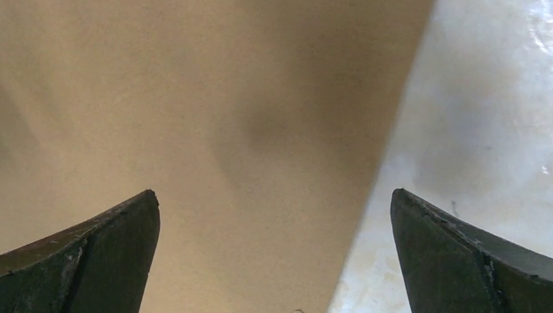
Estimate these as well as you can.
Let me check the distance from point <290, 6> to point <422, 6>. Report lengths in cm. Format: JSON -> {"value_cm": 5.0}
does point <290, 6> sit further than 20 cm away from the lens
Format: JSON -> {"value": false}
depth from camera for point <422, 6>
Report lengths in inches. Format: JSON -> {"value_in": 5.2}
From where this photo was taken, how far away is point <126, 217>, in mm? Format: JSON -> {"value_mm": 116}
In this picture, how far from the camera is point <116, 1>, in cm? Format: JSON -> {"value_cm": 18.0}
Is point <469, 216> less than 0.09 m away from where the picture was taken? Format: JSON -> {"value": false}
